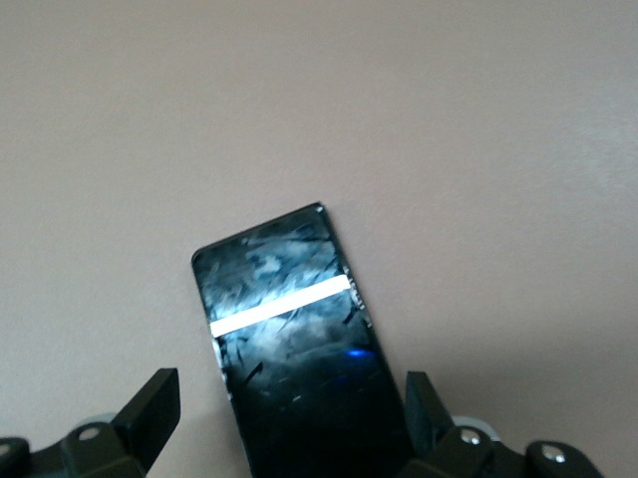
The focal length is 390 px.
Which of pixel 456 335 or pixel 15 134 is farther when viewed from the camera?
pixel 15 134

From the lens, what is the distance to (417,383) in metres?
0.135

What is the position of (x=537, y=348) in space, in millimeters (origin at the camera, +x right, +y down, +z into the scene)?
(100, 50, 177)

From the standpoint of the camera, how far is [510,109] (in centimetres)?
20.6

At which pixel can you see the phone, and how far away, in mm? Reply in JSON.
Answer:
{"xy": [300, 349], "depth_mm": 178}

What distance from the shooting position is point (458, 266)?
19.0 cm

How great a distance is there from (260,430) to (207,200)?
119 millimetres

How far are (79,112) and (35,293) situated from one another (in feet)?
0.361

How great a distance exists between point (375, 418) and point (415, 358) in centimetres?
3.3

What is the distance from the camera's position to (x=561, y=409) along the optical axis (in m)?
0.170

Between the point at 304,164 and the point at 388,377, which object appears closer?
the point at 388,377

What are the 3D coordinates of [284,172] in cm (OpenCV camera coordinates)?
(-2.0, -3.7, 21.0)

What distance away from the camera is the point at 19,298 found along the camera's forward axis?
207 millimetres

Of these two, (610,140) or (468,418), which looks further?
(610,140)

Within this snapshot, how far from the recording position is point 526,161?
0.651 ft

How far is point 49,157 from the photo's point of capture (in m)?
0.226

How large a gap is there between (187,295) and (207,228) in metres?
0.037

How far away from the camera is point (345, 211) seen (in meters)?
0.202
